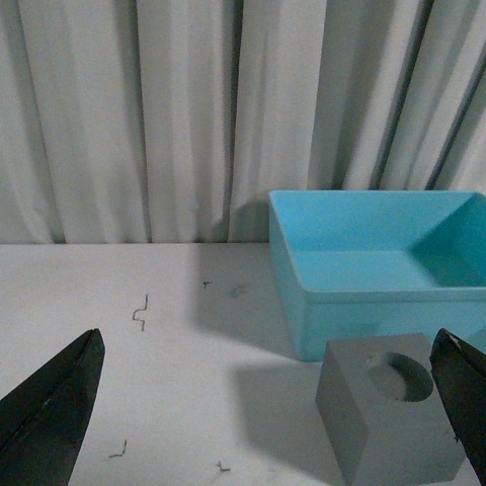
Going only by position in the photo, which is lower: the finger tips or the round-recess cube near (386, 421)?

The round-recess cube near (386, 421) is lower in the photo.

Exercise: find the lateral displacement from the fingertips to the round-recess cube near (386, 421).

My estimate is 0.105 meters to the right.

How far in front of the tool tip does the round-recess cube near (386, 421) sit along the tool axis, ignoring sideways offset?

Approx. 0.103 meters.

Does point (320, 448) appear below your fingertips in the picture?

Yes.

